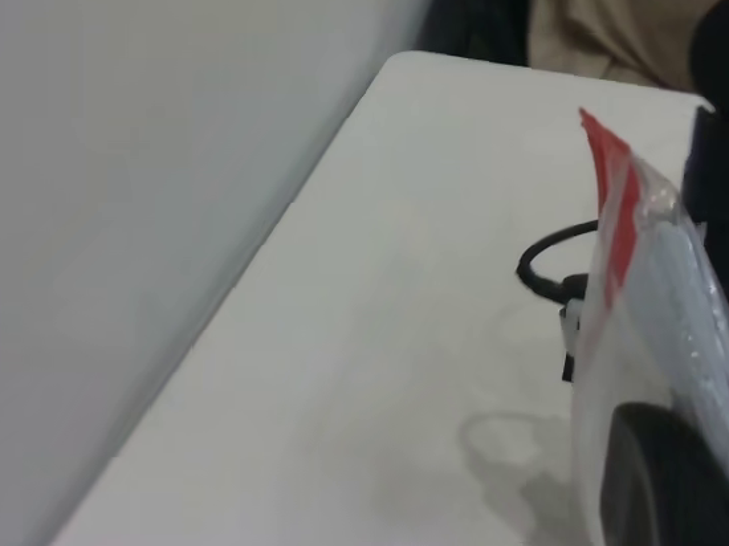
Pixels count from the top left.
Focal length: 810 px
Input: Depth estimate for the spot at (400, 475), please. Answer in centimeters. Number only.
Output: 44.3
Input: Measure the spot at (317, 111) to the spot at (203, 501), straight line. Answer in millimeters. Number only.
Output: 344
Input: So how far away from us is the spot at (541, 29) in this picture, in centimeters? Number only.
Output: 87.7
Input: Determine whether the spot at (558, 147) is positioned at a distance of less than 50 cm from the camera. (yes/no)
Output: no
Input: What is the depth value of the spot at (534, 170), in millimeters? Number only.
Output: 676
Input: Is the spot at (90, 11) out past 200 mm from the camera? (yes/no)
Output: yes
